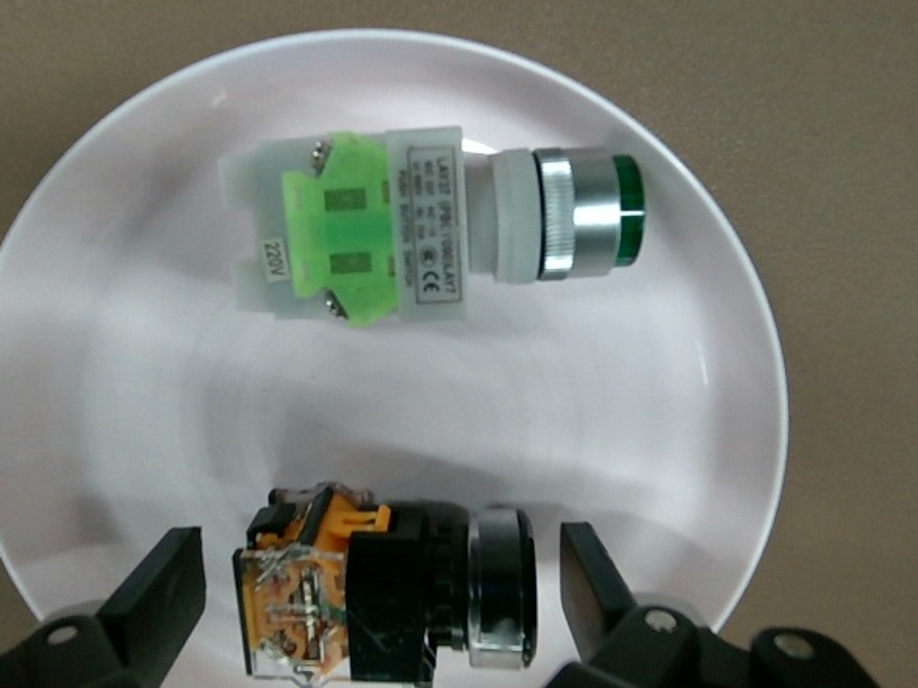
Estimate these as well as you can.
Which side of the frame, right or left, is free of the pink plate seen at (103,408)?
Answer: right
For a narrow frame that holds only half the photo, left or right, which half should go in so the part of the pink plate seen at (103,408) is excluded?
Answer: right
